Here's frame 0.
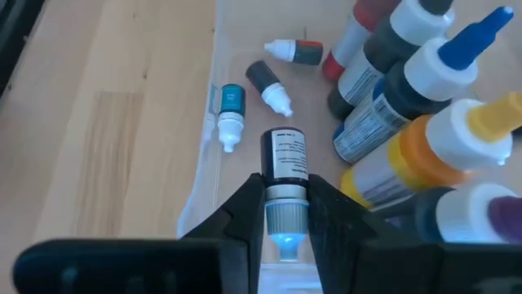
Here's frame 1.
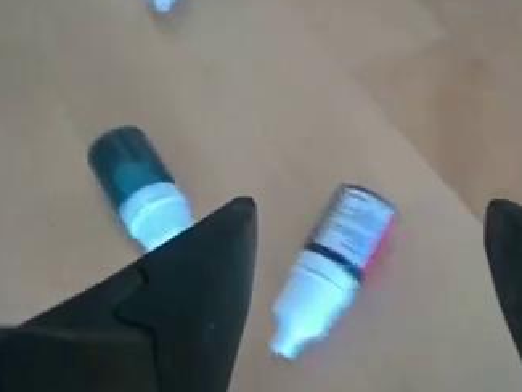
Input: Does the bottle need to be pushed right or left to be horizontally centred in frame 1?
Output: left
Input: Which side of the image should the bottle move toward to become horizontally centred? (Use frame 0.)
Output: left
